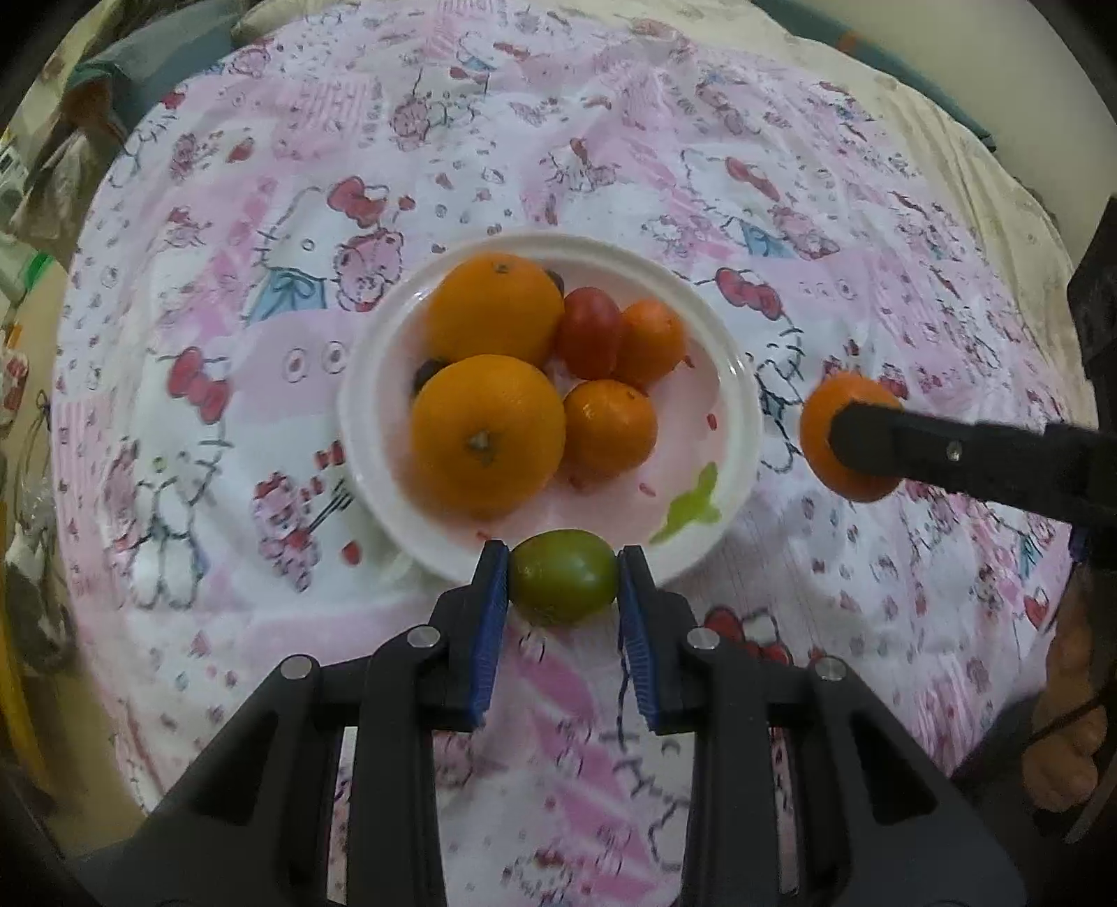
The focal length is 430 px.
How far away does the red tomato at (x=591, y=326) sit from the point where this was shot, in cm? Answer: About 17.9 cm from the camera.
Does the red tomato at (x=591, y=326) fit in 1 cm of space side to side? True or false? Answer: False
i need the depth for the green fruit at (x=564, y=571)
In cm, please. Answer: Looks like 10.8 cm.
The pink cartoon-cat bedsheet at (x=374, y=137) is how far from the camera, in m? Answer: Estimated at 0.268 m.
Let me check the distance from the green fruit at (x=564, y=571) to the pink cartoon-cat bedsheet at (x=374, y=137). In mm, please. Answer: Roughly 371 mm.
